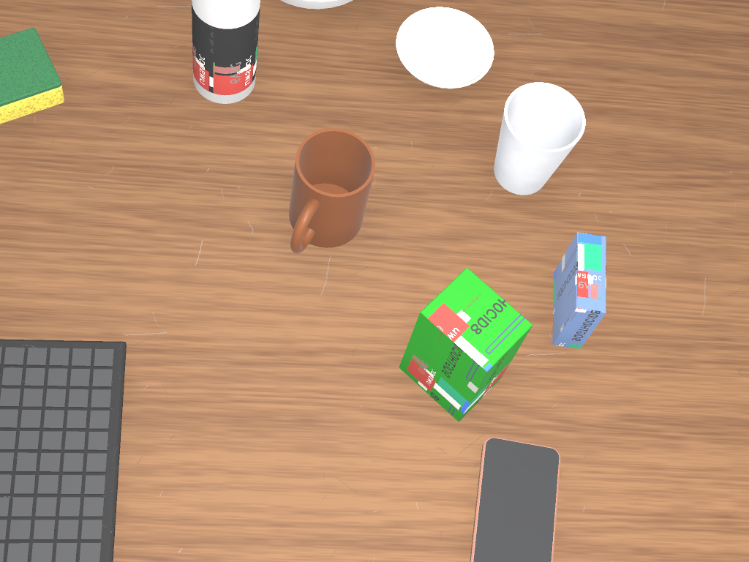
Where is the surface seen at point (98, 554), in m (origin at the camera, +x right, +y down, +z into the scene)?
(-0.224, 0.222, 0.980)

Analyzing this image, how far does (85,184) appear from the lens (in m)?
1.145

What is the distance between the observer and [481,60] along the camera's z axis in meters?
1.252

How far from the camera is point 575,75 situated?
1274 mm

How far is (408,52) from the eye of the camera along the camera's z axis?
1250 mm

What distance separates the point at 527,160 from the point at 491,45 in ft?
0.583

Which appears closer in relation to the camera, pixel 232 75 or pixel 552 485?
pixel 552 485

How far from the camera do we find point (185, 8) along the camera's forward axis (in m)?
1.249

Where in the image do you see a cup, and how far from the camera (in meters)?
(539, 127), 1.188 meters

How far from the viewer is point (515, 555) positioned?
1.031 m

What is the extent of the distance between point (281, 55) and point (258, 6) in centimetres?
13.7

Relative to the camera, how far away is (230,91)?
1.187m

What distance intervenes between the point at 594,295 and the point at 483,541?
23.6cm

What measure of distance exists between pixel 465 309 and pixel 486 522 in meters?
0.191

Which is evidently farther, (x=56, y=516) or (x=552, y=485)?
(x=552, y=485)

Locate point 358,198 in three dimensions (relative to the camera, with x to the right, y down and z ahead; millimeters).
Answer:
(-15, -74, 1078)

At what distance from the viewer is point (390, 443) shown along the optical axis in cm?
107.0

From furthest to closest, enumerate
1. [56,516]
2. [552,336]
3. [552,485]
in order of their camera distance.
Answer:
[552,336] > [552,485] > [56,516]

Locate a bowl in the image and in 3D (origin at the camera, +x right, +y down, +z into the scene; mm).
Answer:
(445, 47), at (74, -244, 1263)
